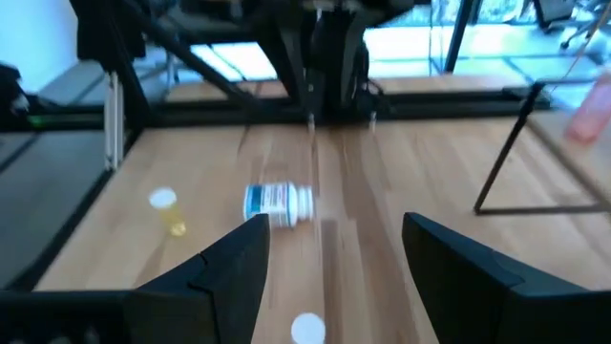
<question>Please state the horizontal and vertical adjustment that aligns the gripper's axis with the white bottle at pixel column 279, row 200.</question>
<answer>left by 5cm / down by 11cm</answer>
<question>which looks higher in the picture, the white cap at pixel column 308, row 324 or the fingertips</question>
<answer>the fingertips</answer>
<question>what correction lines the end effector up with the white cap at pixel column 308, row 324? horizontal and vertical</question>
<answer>left by 1cm / down by 14cm</answer>
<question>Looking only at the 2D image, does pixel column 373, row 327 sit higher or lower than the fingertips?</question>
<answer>lower</answer>
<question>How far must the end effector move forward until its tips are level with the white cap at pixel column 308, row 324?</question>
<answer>9cm</answer>
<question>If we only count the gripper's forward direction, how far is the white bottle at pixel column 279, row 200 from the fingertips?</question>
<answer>24cm</answer>
